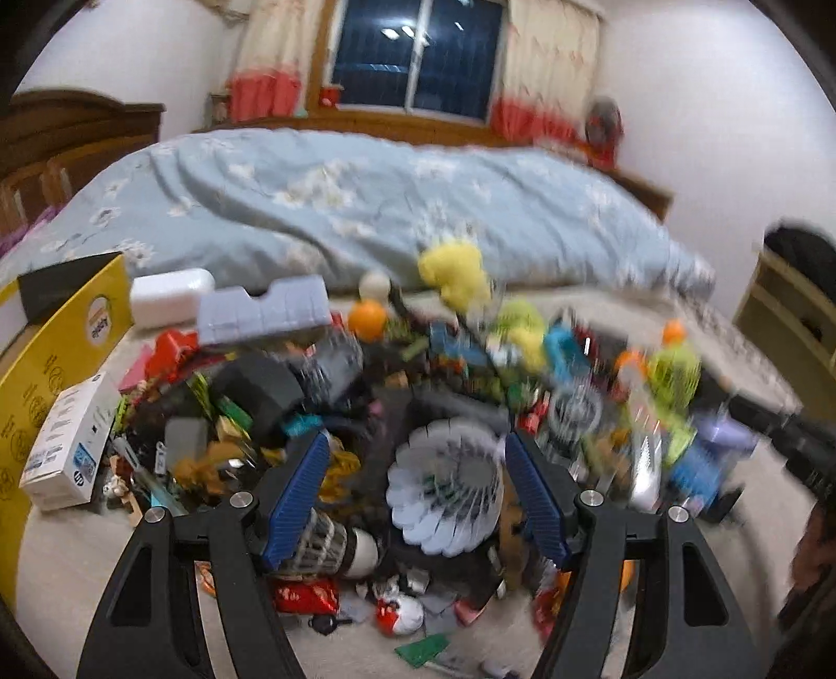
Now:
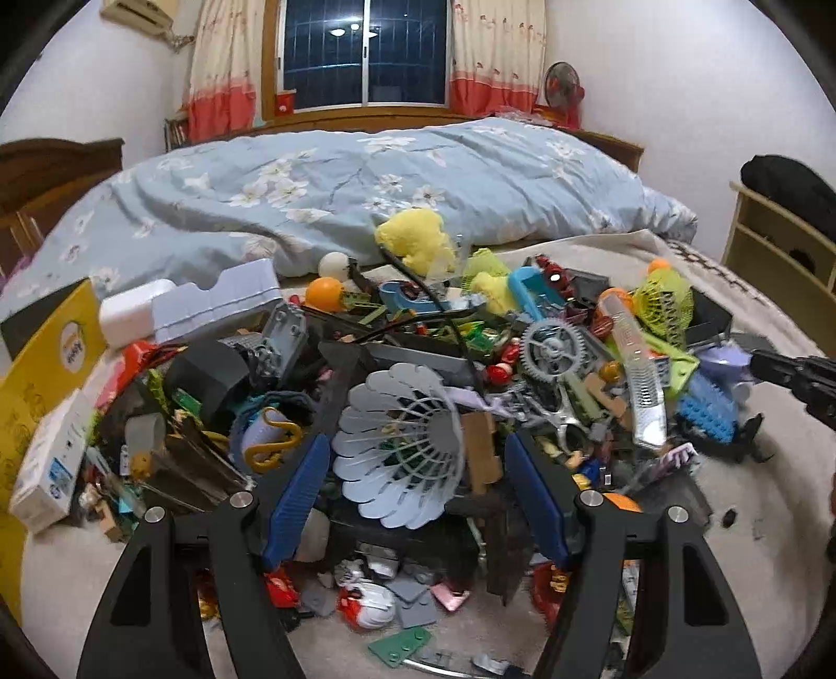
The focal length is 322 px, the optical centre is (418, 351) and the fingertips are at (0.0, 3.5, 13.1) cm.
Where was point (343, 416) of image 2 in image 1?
[398, 451]
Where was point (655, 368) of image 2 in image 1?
[658, 435]
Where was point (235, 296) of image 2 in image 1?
[285, 310]
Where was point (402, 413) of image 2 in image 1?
[446, 453]
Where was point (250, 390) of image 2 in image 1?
[299, 411]
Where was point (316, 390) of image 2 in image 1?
[369, 421]
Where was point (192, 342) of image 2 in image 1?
[240, 350]
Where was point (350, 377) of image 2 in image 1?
[403, 415]
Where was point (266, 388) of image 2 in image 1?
[317, 411]
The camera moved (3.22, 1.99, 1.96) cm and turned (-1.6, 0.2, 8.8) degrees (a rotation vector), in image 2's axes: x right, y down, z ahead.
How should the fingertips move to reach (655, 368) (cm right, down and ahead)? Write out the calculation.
Match in image 1: (658, 435)
Lens distortion: too large to triangulate
Depth ≈ 16.5 cm
Right of the camera ≈ 15.2 cm
Down from the camera ≈ 1.1 cm
From the fingertips = (right, down, depth) - fingertips = (15.2, 1.1, 16.5) - (0.0, 3.5, 13.1) = (15.2, -2.4, 3.4) cm
Would the fingertips close on that exact spot? no
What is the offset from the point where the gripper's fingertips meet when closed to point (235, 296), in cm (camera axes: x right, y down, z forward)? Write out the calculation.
Match in image 1: (285, 310)
Lens distortion: too large to triangulate
Depth ≈ 21.9 cm
Right of the camera ≈ -14.2 cm
Down from the camera ≈ -4.3 cm
From the fingertips = (right, down, depth) - fingertips = (-14.2, -4.3, 21.9) - (0.0, 3.5, 13.1) = (-14.2, -7.8, 8.8) cm
Would the fingertips close on that exact spot? no
